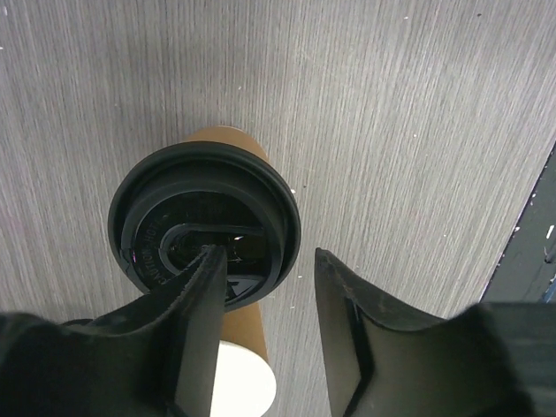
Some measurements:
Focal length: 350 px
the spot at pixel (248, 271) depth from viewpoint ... 0.159 metres
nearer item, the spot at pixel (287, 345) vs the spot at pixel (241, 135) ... The spot at pixel (241, 135)
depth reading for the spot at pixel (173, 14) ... 0.204 metres
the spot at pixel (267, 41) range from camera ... 0.213 metres
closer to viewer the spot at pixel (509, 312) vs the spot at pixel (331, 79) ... The spot at pixel (509, 312)
